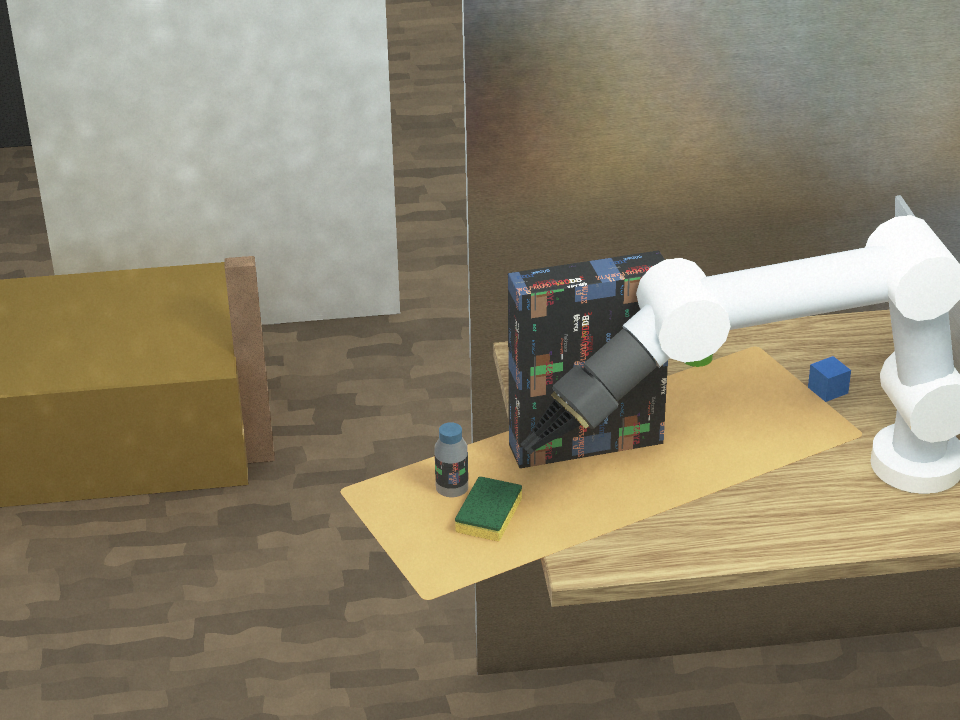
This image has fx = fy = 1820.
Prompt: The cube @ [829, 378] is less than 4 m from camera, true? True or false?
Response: true

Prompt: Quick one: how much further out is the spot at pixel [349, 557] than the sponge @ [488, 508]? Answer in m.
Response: about 1.33 m

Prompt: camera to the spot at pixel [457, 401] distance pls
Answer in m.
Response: about 4.11 m

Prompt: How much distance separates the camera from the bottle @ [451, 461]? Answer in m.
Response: about 2.37 m

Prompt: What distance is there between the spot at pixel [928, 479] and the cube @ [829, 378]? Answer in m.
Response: about 0.23 m

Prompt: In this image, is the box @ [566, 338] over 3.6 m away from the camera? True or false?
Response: false

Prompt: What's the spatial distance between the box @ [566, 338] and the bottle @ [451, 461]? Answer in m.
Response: about 0.22 m

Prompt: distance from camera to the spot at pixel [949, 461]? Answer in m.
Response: about 2.40 m

